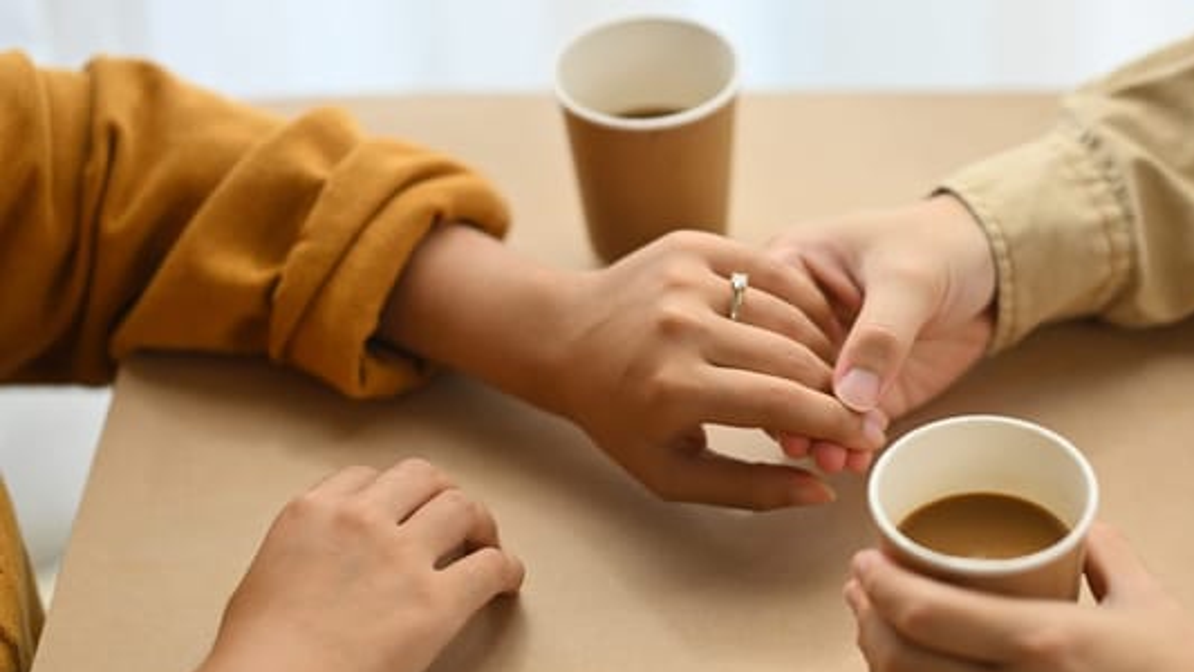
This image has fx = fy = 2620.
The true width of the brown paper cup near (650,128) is 0.08 meters.
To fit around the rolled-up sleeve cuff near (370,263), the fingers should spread 0.12 meters.
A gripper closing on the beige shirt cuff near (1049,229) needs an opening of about 0.09 meters.
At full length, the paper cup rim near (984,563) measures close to 0.09 meters.
